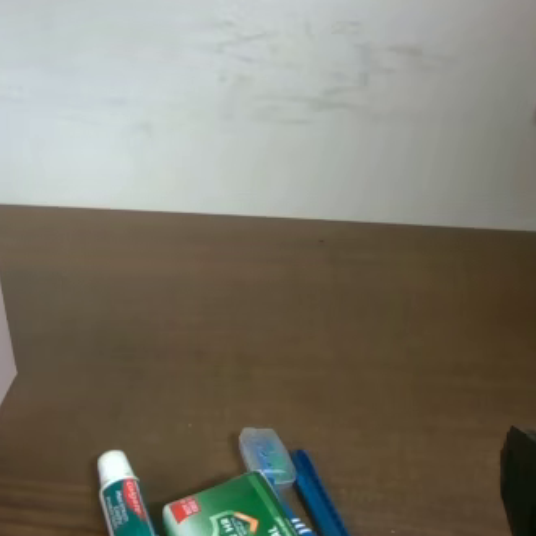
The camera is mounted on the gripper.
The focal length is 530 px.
Is the toothpaste tube located at (129, 525)'s pixel column index in the image lower than the green packet located at (226, 525)'s?
yes
A mislabeled point sits on the toothpaste tube located at (129, 525) although it was supposed to mark the green packet located at (226, 525). Is the mistake an offset to the left or right?
left
